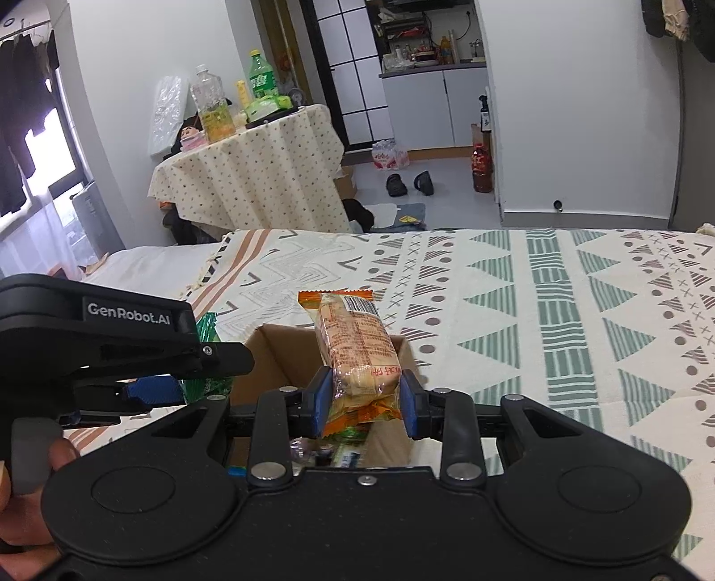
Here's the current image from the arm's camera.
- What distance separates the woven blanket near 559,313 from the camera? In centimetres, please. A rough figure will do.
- Roughly 36 centimetres.
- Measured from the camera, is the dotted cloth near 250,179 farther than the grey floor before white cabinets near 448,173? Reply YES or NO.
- NO.
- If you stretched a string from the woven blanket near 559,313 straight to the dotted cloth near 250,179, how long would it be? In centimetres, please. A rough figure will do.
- About 74 centimetres, straight-line.
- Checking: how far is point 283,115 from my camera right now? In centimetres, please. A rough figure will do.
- 76 centimetres or so.
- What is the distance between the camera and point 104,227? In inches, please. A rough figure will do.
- 62 inches.
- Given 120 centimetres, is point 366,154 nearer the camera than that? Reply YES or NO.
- NO.
